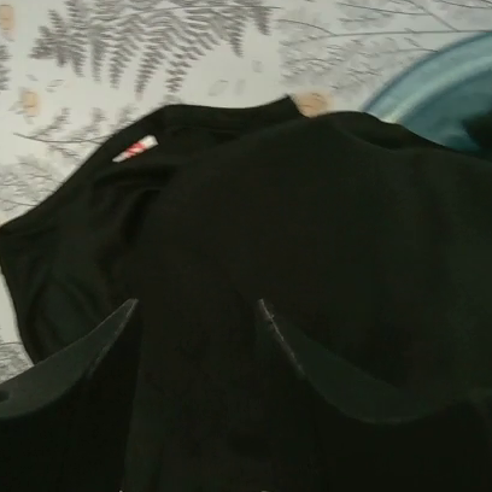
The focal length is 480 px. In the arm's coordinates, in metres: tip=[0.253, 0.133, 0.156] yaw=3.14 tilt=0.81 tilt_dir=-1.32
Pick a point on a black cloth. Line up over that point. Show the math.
Black cloth: pixel (431, 262)
Spot straight below the gripper: (224, 289)
Offset right in the picture ≈ 0.071 m
Offset up in the picture ≈ 0.015 m
Picture right, in the arm's axes = (cos(yaw), sin(yaw)) = (cos(3.14), sin(3.14)) = (-1.000, 0.002)
Picture up, in the arm's axes = (-sin(yaw), cos(yaw)) = (-0.002, -1.000)
Move = offset right × picture right + offset up × picture up = 0.071 × (-1.000, 0.002) + 0.015 × (-0.002, -1.000) = (-0.071, -0.015) m
New position = tip + move = (0.253, 0.133) + (-0.071, -0.015) = (0.182, 0.118) m
Length of the move = √((-0.071)² + (-0.015)²) = 0.073 m
Lined up to begin with (within 0.02 m)? 0.073 ≥ 0.02, so no
